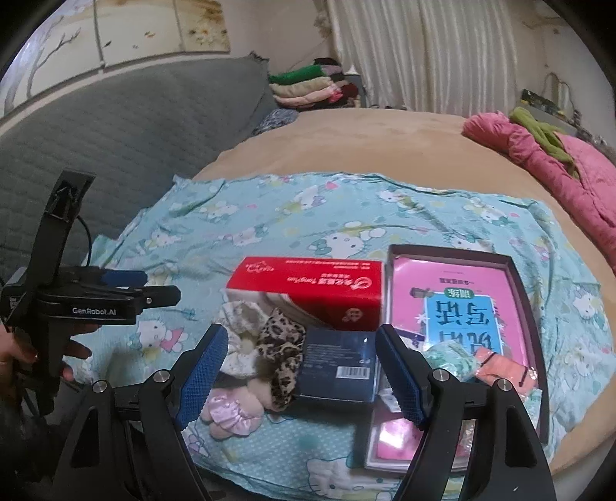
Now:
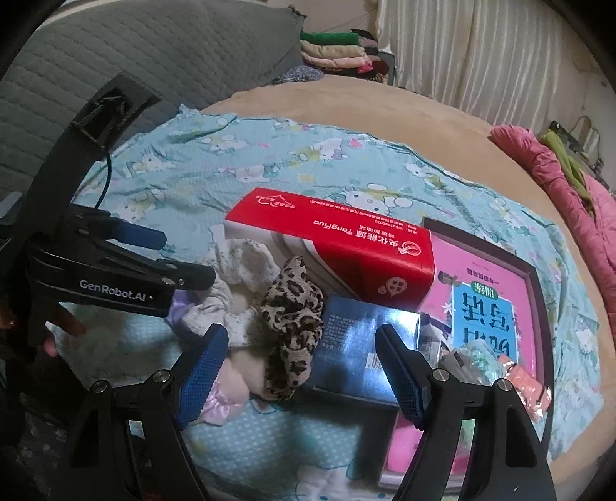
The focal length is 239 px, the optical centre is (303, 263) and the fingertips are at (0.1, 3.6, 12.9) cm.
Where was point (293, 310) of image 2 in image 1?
[278, 345]
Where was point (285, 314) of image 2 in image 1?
[274, 348]
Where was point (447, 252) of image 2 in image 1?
[418, 268]
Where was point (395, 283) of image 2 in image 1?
[352, 312]
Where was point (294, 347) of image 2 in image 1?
[283, 369]
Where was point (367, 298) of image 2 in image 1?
[336, 327]
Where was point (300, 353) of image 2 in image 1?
[285, 372]
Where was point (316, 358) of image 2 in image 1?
[300, 375]
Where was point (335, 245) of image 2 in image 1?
[303, 294]
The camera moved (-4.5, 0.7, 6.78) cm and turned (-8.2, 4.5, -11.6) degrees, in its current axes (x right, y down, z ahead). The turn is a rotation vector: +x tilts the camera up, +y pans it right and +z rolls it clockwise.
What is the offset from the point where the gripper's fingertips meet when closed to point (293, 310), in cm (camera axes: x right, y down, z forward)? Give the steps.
Match in image 1: (278, 345)
Lens distortion: small
Corrected for the turn = (278, 345) rotated by (8.2, -4.5, 11.6) degrees = (248, 301)
Parallax in x = 248 - 293 = -45 px
Pixels from centre = 248 - 303 = -55 px
Depth = (focal length × move right - pixels from centre × move ahead) / parallax = (239 × (-4.5) - (-55) × 6.78) / (-45) = (-1075.5 - (-372.9)) / (-45) = -702.6 / (-45) = 15.6 cm
Right of the camera = (x - centre x) × depth / focal length = (293 - 303) × 15.6 / 239 = -0.7 cm
Down from the camera = (y - centre y) × depth / focal length = (310 - 263) × 15.6 / 239 = 3.1 cm
From the fingertips = (right, down, depth) - fingertips = (-0.7, 3.1, 15.6) - (0.1, 3.6, 12.9) = (-0.8, -0.5, 2.7) cm
Between the fingers? no
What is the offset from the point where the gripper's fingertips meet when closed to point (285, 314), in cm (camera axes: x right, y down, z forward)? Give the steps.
Match in image 1: (274, 348)
Lens distortion: too large to triangulate
Depth ≈ 14.8 cm
Right of the camera = (x - centre x) × depth / focal length = (285 - 303) × 14.8 / 239 = -1.1 cm
Down from the camera = (y - centre y) × depth / focal length = (314 - 263) × 14.8 / 239 = 3.2 cm
From the fingertips = (right, down, depth) - fingertips = (-1.1, 3.2, 14.8) - (0.1, 3.6, 12.9) = (-1.2, -0.4, 1.9) cm
Between the fingers? no
